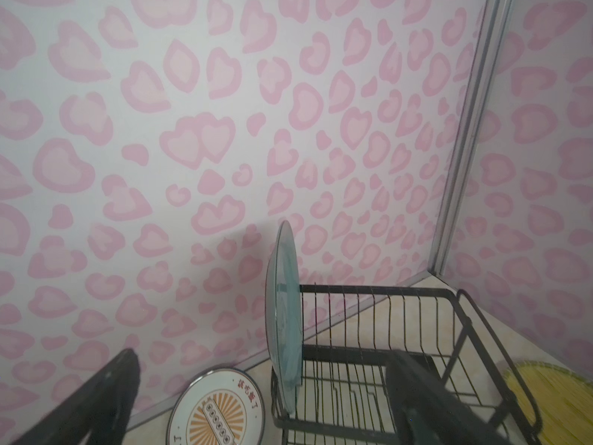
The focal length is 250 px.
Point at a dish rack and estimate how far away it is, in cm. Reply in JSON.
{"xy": [337, 386], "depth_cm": 52.4}
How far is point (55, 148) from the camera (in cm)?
34.4
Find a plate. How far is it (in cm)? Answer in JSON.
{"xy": [217, 414], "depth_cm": 53.1}
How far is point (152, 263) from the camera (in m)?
0.46
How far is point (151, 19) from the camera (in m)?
0.33
